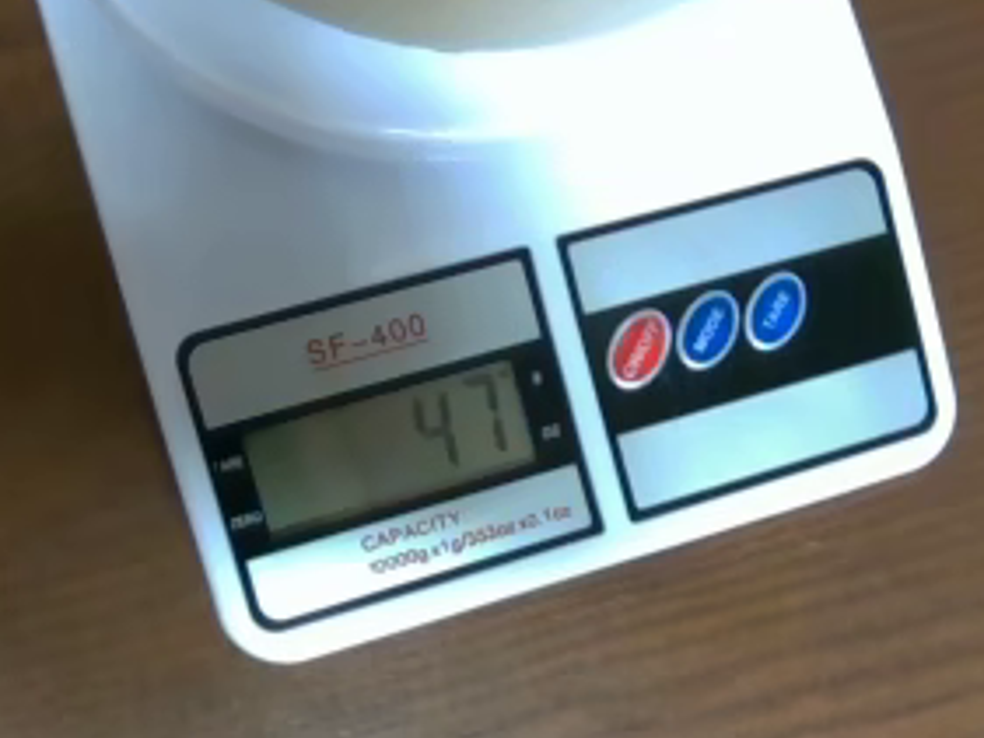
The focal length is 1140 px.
Would the display be too wide to fit between fingers spread 3 centimetres apart?
Answer:
no
If the robot picked up the scale at (527, 278), which way would it have to carry it in the image to reach the display, down or up?
Answer:
down
